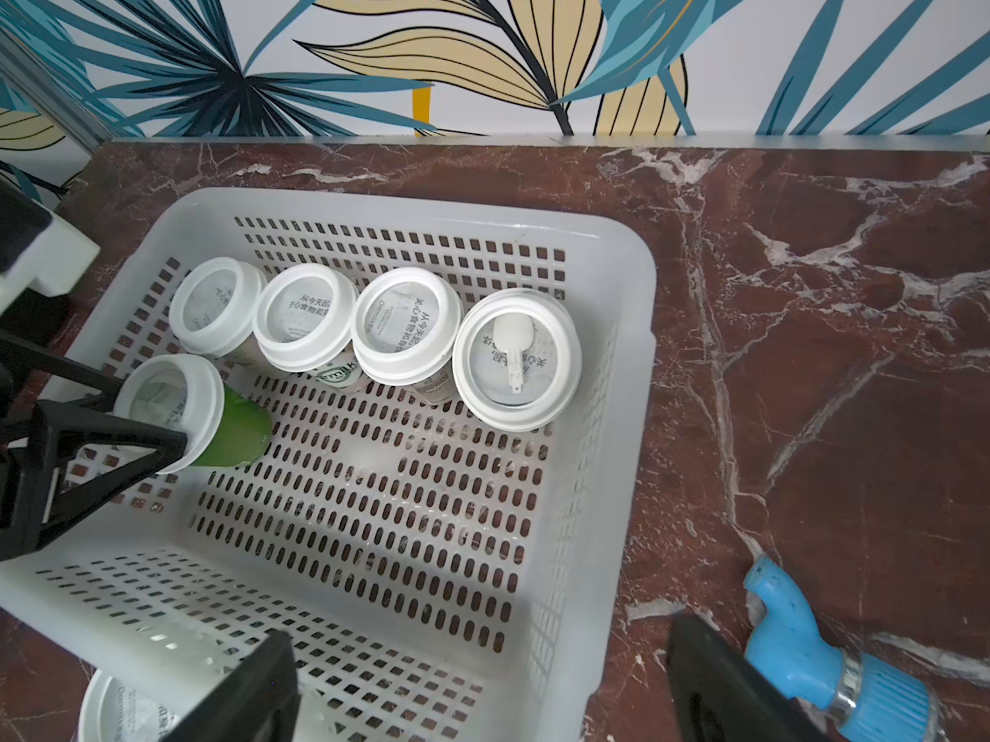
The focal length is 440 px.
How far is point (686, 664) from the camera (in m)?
0.088
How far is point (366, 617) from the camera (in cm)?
28.4
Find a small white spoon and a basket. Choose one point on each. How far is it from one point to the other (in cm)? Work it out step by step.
Small white spoon: at (512, 327), depth ~ 25.2 cm
Basket: at (415, 538), depth ~ 29.6 cm
Gap in the image plane ~ 14.0 cm
Depth gap = 29.6 - 25.2 = 4.4 cm
Straight-line distance = sqrt(gap in the image plane**2 + depth gap**2) = sqrt(14.0**2 + 4.4**2) = 14.7 cm
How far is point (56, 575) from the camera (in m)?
0.250
